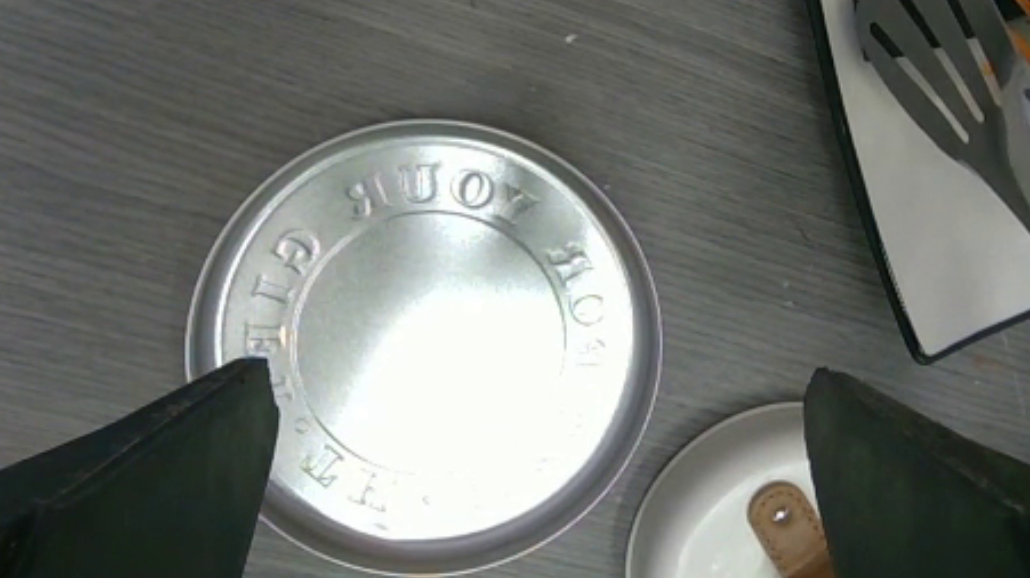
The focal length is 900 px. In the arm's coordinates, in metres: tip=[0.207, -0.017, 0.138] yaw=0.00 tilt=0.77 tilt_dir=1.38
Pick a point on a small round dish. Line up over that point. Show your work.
Small round dish: at (441, 293)
Where the gripper would land: (465, 281)
Offset right in the image ~ -0.007 m
Offset up in the image ~ -0.003 m
Image right, in the arm's axes = (cos(yaw), sin(yaw)) = (cos(0.00), sin(0.00)) = (1.000, 0.000)
Image up, in the arm's axes = (-sin(yaw), cos(yaw)) = (0.000, 1.000)
Move = offset right * image right + offset up * image up = -0.007 * (1.000, 0.000) + (-0.003) * (0.000, 1.000) = (-0.007, -0.003) m
Goal = tip + move = (0.207, -0.017) + (-0.007, -0.003) = (0.200, -0.020) m
Distance to move = sqrt((-0.007)**2 + (-0.003)**2) = 0.008 m
Already lined up (within 0.02 m)? 0.008 < 0.02, so yes
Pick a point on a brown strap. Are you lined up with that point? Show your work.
Brown strap: at (786, 526)
Where the gripper would land: (465, 281)
Offset right in the image ~ 0.096 m
Offset up in the image ~ -0.073 m
Image right, in the arm's axes = (cos(yaw), sin(yaw)) = (cos(0.00), sin(0.00)) = (1.000, 0.000)
Image up, in the arm's axes = (-sin(yaw), cos(yaw)) = (0.000, 1.000)
Move = offset right * image right + offset up * image up = 0.096 * (1.000, 0.000) + (-0.073) * (0.000, 1.000) = (0.096, -0.073) m
Goal = tip + move = (0.207, -0.017) + (0.096, -0.073) = (0.303, -0.090) m
Distance to move = sqrt(0.096**2 + (-0.073)**2) = 0.121 m
Lined up (within 0.02 m)? 0.121 >= 0.02, so no
